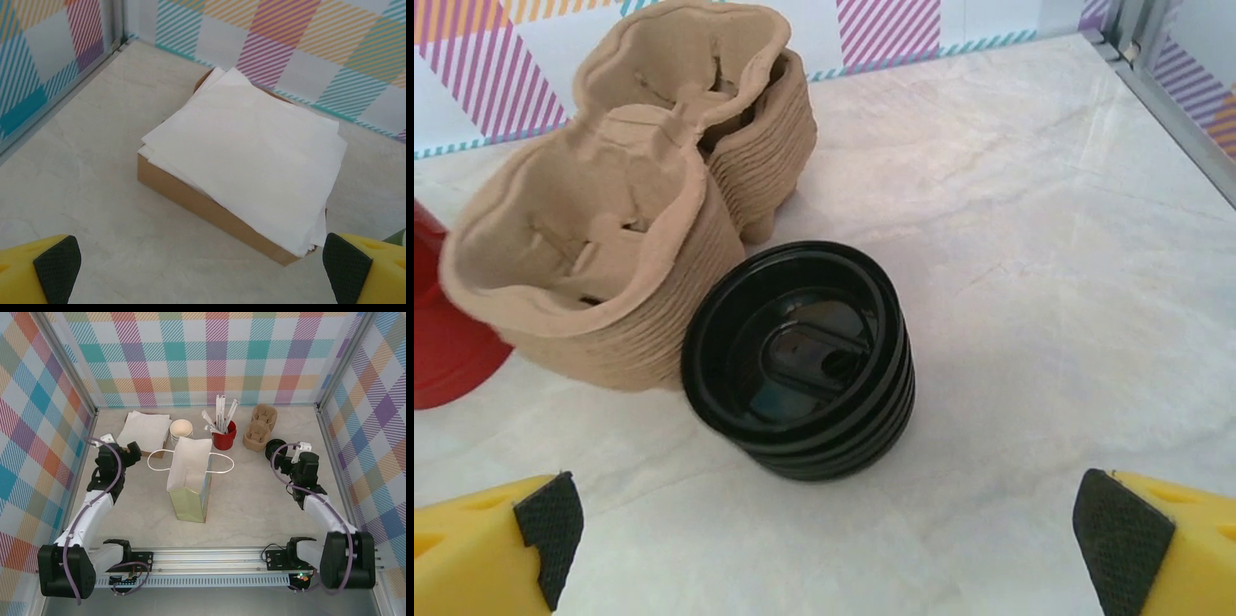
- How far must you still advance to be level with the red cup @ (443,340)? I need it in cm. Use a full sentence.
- Ignoring sideways offset, the red cup @ (443,340) is ahead of the fingertips along the approach axis by 16.1 centimetres.
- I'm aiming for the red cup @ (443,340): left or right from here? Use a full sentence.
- Measured against the claw, the red cup @ (443,340) lies left.
